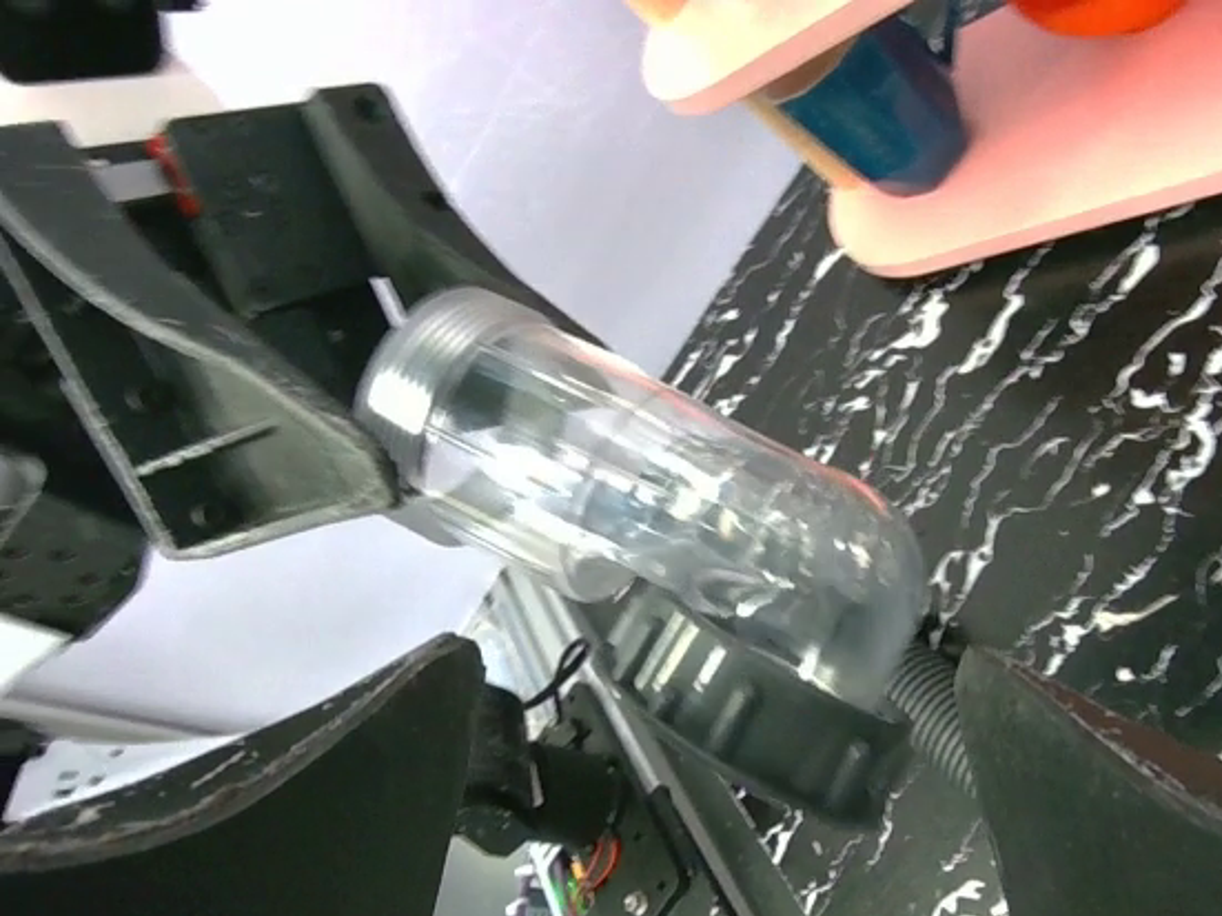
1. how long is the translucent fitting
About 4.7 in
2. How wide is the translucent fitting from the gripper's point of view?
About 1.8 in
